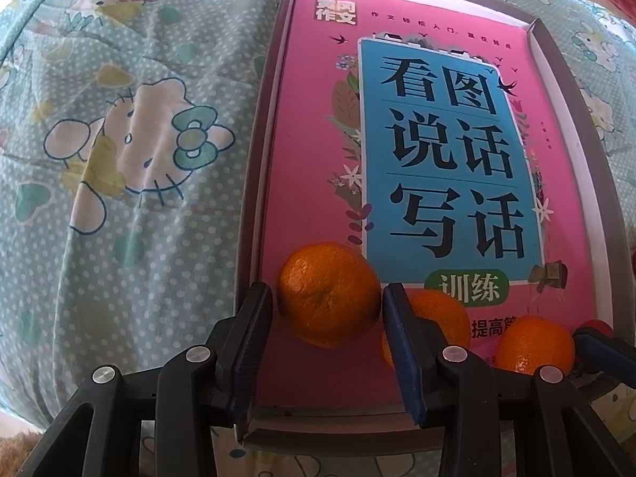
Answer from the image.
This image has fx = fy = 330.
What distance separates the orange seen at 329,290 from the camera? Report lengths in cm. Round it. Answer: Roughly 11 cm from the viewpoint.
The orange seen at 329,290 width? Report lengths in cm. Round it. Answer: Maybe 4 cm.
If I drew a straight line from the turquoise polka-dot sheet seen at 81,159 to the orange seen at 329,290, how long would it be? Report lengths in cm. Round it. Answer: Somewhere around 16 cm.
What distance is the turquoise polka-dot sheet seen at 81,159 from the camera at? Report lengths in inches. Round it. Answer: 6 in from the camera.
